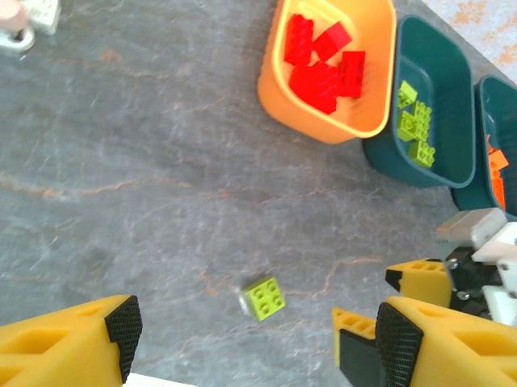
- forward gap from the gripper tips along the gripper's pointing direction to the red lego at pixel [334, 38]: 0.395m
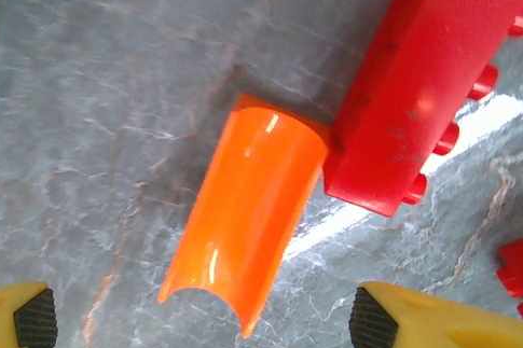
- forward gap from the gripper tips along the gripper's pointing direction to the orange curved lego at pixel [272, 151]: 0.049m
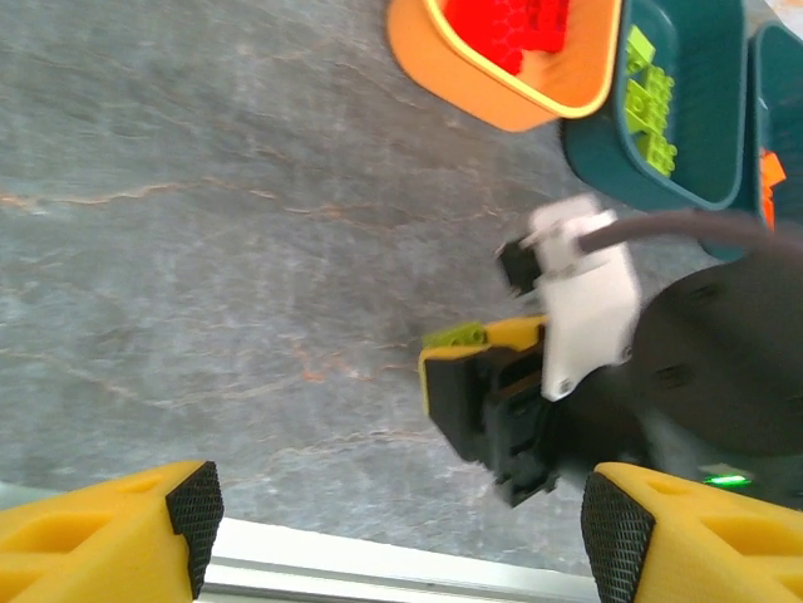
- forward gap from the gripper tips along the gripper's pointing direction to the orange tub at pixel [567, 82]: 0.345m
